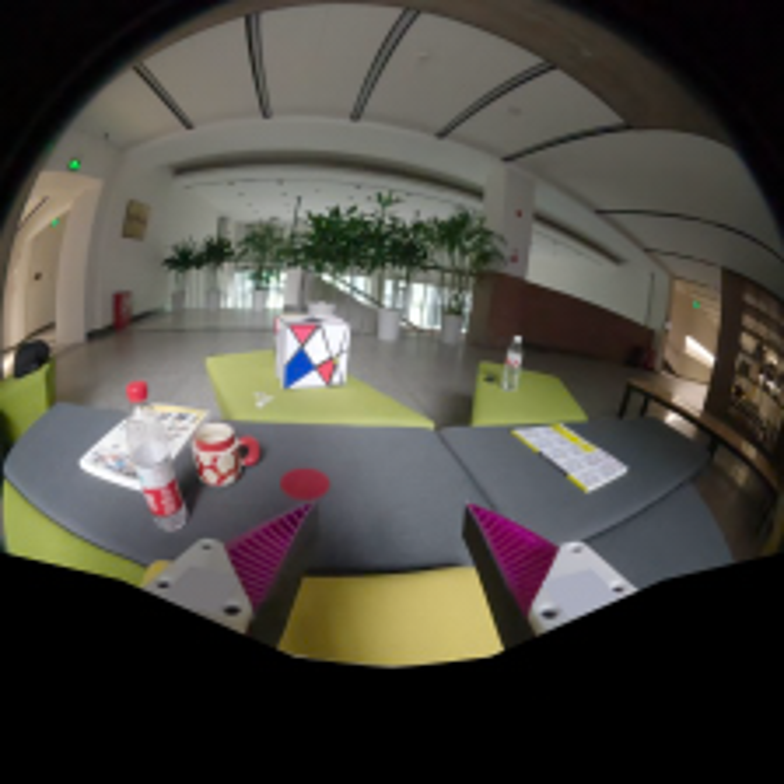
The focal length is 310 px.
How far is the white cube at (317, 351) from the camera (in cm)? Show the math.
True span ≈ 22.1 cm
Edges: (278, 351), (348, 351)
Span in the image = 348 - 278 = 70 px
Depth = focal length · true span / span in the image = 310 · 22.1 / 70 = 97.9 cm
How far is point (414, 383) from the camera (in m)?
2.416
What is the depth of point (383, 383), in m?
2.325
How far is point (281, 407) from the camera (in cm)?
79.3
